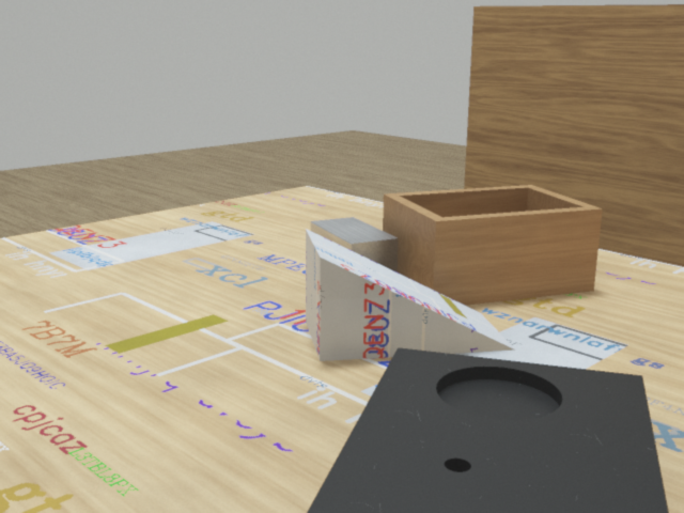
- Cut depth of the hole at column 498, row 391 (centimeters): 0.6
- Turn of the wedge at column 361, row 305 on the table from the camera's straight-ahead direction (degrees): 80
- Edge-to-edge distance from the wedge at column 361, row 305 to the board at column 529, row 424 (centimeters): 3.4
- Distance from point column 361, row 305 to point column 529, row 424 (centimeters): 11.9
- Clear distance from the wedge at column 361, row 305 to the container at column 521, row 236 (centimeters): 1.0
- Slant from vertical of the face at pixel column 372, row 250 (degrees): 0
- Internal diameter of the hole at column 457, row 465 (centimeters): 0.9
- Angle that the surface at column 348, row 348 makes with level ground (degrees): 90
